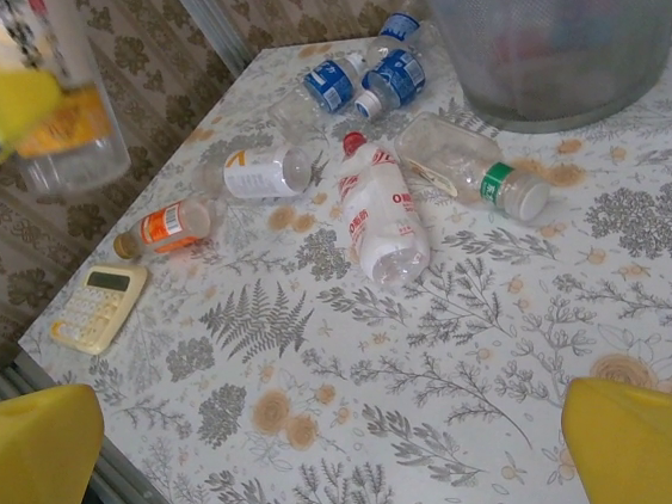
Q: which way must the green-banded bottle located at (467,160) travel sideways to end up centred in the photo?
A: Left
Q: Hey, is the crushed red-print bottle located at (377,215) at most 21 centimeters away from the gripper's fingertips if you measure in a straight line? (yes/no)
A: No
